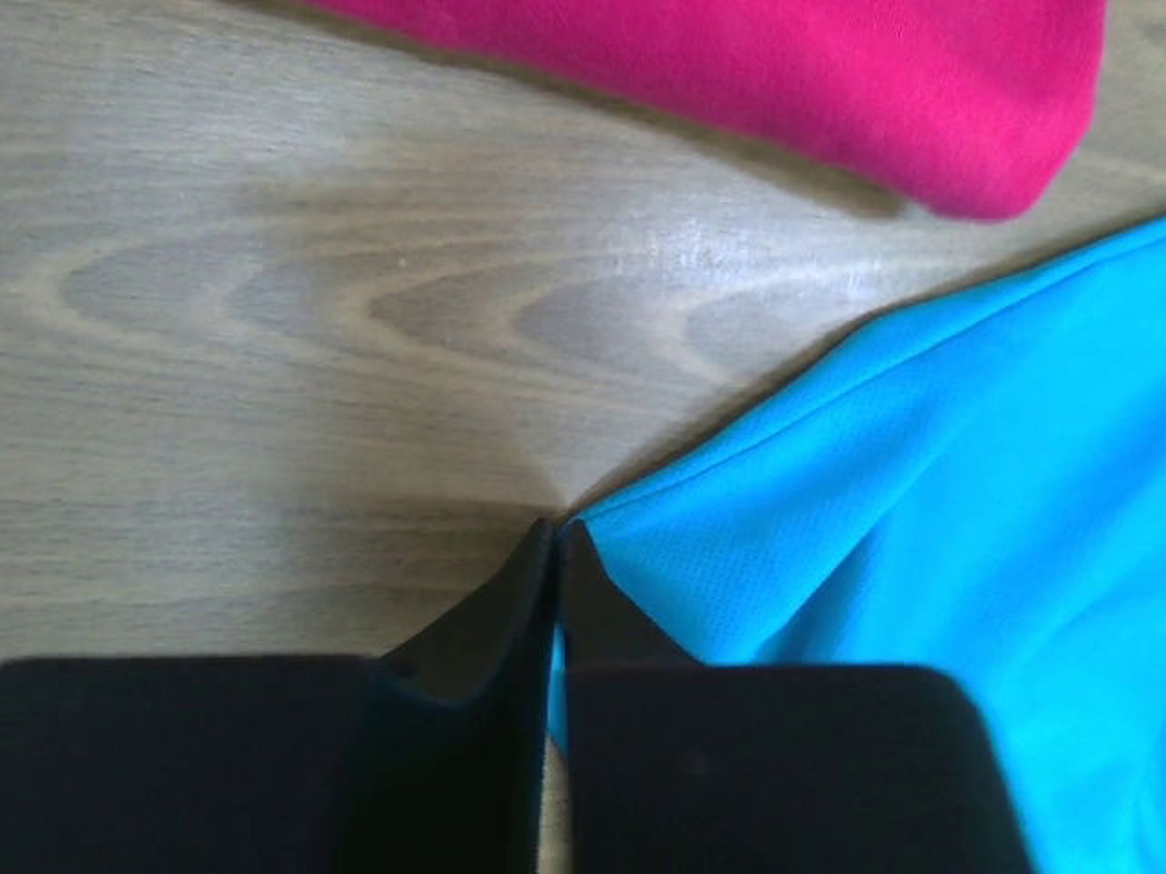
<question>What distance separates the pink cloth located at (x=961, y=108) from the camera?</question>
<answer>121 mm</answer>
